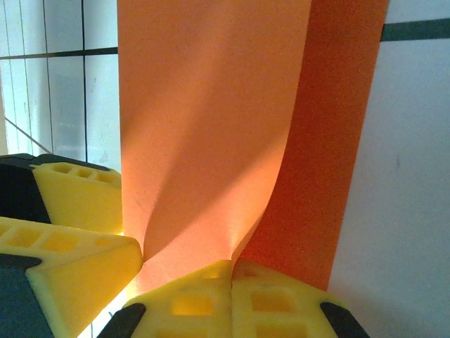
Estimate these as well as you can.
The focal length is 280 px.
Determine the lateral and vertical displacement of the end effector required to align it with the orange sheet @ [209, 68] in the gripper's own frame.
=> 0.7 cm to the left, then 6.2 cm up.
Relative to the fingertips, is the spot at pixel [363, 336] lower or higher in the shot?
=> Lower.
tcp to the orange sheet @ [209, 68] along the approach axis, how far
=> 2.6 cm.
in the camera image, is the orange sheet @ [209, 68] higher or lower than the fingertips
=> Higher.
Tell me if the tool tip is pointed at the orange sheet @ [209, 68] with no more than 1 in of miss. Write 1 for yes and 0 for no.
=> 0
